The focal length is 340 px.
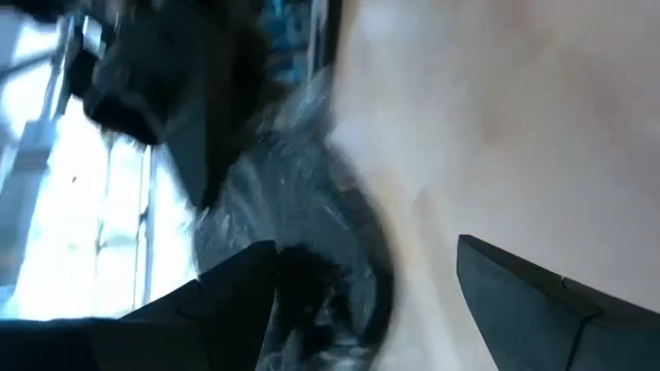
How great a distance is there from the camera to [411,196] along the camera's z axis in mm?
282

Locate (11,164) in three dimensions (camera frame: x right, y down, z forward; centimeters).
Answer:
(-241.5, -19.0, 249.0)

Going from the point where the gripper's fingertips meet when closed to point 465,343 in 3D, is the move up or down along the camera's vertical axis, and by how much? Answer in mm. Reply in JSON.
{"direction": "down", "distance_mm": 85}

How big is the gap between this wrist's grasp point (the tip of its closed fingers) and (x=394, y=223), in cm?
22.7

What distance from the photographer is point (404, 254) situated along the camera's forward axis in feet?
1.04

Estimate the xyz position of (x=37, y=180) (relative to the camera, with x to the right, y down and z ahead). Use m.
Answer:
(-2.263, -0.067, 2.534)

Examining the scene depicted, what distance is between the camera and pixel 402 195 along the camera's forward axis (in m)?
0.30

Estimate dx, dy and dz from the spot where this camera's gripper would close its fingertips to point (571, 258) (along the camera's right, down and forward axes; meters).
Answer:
(0.086, 0.009, 0.024)

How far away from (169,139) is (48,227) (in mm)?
3212

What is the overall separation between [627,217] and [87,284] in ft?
10.71

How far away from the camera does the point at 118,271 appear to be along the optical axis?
263.8 centimetres

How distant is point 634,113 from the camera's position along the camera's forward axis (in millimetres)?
104

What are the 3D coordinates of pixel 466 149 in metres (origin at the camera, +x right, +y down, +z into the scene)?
(0.078, -0.023, 0.195)

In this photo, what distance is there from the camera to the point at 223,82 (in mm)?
149

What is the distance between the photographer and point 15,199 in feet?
8.15

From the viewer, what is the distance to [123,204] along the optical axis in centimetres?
269.2

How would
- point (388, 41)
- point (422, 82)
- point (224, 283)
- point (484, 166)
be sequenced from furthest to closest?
point (388, 41) > point (422, 82) > point (484, 166) > point (224, 283)

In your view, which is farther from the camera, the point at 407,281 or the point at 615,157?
the point at 407,281

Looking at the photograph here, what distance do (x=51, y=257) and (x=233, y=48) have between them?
10.556 feet

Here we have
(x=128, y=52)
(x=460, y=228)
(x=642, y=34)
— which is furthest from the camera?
(x=460, y=228)

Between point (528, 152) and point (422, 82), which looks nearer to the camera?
point (528, 152)

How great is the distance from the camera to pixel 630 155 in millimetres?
106

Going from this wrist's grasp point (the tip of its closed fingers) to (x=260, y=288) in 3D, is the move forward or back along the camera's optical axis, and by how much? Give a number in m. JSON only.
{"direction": "back", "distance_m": 0.020}

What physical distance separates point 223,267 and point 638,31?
13.8cm

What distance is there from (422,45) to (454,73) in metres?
0.05

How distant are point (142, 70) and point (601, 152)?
0.18m

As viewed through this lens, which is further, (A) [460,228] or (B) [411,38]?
(B) [411,38]
